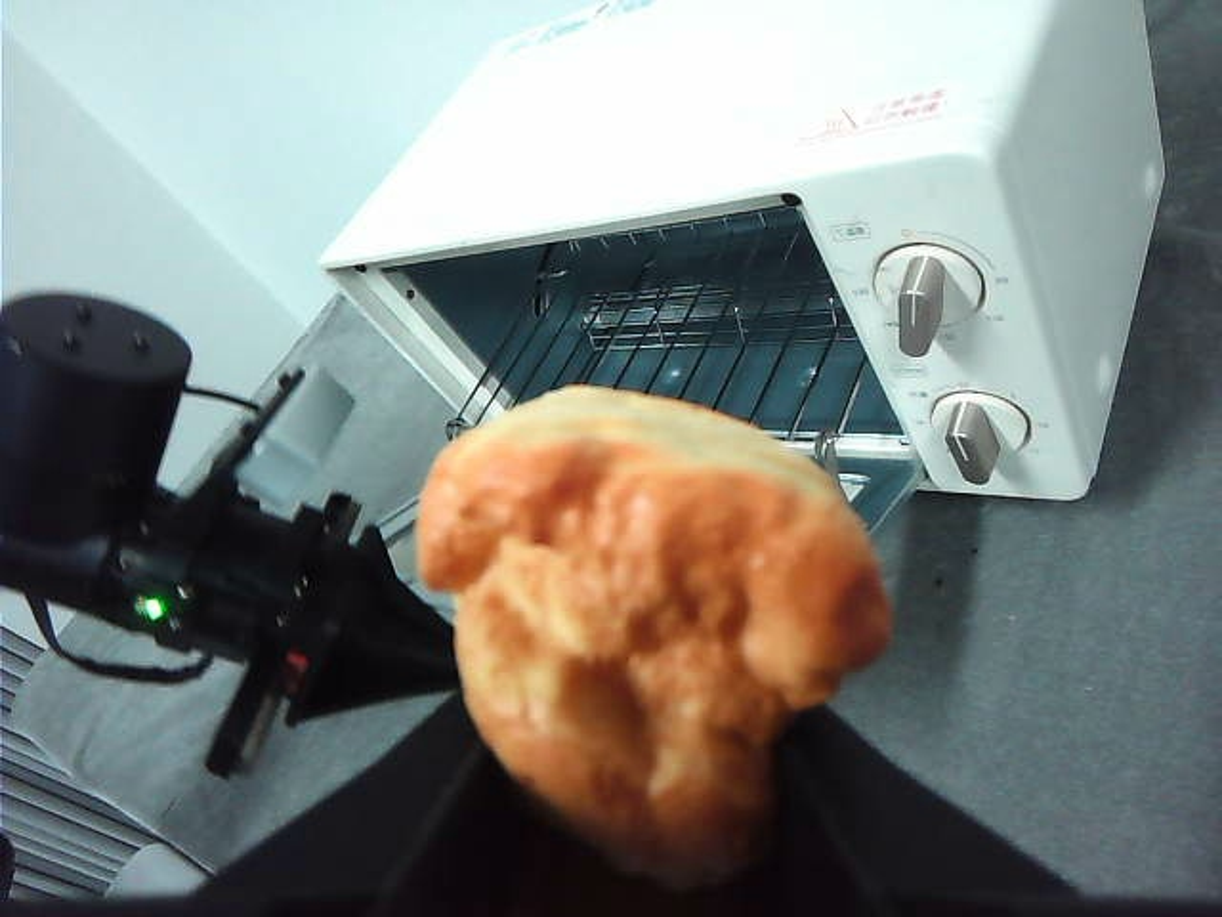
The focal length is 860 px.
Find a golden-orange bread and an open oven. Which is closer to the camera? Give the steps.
Golden-orange bread: at (640, 621), depth: about 8.0 cm
Open oven: at (860, 134), depth: about 28.0 cm
Compare the depths: 8.0 < 28.0
Closer to the camera: golden-orange bread
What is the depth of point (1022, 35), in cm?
27.2
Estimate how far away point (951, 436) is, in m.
0.332
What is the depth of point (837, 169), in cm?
27.6
